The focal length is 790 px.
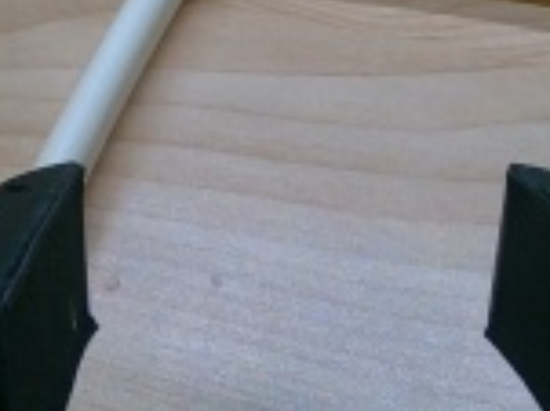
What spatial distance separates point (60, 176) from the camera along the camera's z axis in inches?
3.66

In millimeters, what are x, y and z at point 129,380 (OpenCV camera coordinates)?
(-26, 31, 141)

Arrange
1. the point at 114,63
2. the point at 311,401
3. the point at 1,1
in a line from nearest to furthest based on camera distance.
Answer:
the point at 311,401 → the point at 114,63 → the point at 1,1

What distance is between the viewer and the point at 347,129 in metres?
0.171

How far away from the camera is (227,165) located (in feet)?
0.545

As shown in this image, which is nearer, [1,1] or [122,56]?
[122,56]

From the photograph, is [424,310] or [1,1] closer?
[424,310]

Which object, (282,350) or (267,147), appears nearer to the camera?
(282,350)

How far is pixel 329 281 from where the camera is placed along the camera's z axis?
0.152 meters

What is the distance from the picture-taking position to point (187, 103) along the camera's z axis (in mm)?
175

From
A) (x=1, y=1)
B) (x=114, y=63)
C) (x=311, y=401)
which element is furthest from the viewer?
(x=1, y=1)

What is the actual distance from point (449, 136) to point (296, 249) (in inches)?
1.69

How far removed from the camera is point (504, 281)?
0.330 feet

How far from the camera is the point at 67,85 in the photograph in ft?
0.587

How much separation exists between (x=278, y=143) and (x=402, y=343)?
0.165 ft

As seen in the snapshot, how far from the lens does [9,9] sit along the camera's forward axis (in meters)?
0.193

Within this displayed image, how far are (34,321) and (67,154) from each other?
0.277 ft

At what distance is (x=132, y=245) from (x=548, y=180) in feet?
0.282

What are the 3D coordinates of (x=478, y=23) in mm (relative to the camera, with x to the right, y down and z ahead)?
(48, -43, 188)

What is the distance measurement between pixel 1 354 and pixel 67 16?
140 mm

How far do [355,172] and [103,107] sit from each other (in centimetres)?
5.4

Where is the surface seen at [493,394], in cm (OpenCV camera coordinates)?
(3.7, 3.2, 14.0)

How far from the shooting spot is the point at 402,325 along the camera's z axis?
0.482ft
